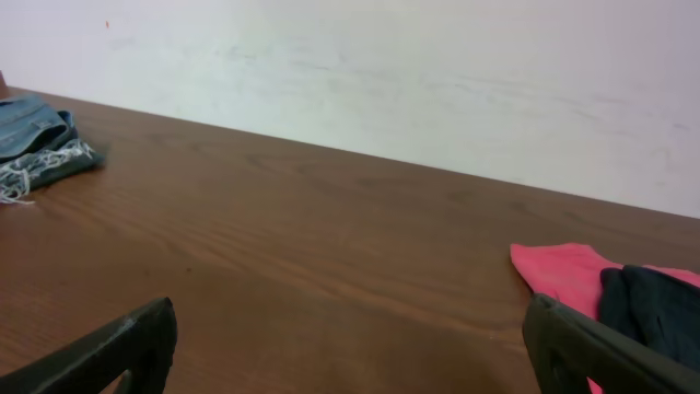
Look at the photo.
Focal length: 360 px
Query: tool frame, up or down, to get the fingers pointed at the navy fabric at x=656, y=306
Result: You'd move down.
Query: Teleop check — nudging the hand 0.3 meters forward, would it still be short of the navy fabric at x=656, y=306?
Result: no
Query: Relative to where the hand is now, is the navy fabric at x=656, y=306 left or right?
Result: Pretty sure it's right.
